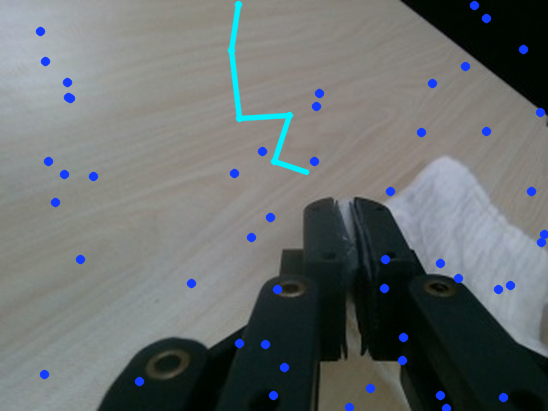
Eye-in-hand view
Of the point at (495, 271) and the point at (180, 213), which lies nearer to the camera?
I'd say the point at (180, 213).
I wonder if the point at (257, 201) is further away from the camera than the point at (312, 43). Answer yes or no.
No.
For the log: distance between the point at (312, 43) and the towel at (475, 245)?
Roughly 26.5 cm in a straight line.
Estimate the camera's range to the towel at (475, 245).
I'd estimate 27.2 cm.
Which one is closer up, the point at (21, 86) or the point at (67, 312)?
I'd say the point at (67, 312).
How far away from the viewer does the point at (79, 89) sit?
The point at (79, 89) sits about 25.1 cm away.
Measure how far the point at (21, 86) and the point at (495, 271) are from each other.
I get 34.1 cm.
